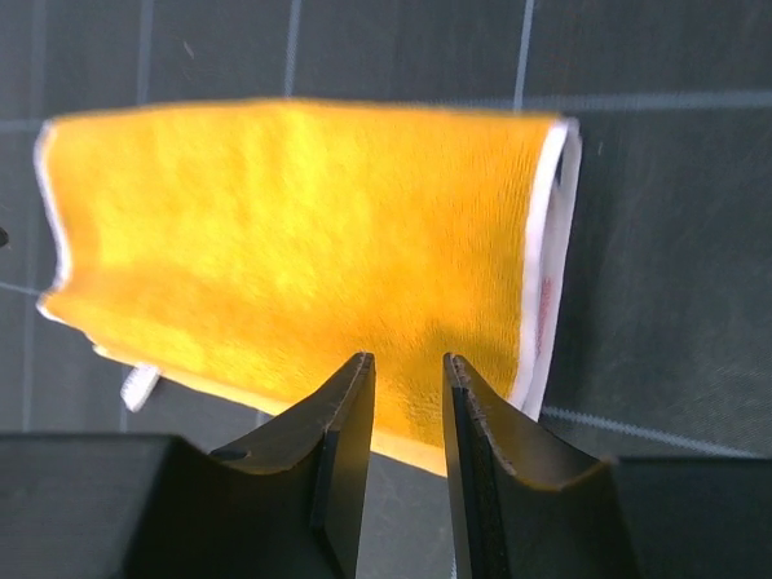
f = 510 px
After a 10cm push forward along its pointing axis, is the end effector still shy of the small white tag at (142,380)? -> No.
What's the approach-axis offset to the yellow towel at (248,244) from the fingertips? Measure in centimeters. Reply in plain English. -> For the fingertips to be even with the yellow towel at (248,244), the arm must advance 6.9cm.
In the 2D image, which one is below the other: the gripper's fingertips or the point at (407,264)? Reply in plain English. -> In the 2D image, the gripper's fingertips are below the point at (407,264).
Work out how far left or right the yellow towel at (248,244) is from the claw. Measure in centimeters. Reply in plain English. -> The lateral move that lines the hand up with the yellow towel at (248,244) is 6.5cm to the left.
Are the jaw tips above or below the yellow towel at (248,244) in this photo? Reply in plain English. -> The jaw tips appear below the yellow towel at (248,244) in the photo.
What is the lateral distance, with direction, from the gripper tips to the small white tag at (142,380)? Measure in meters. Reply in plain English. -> The left/right displacement of the small white tag at (142,380) relative to the tool tip is 0.145m to the left.
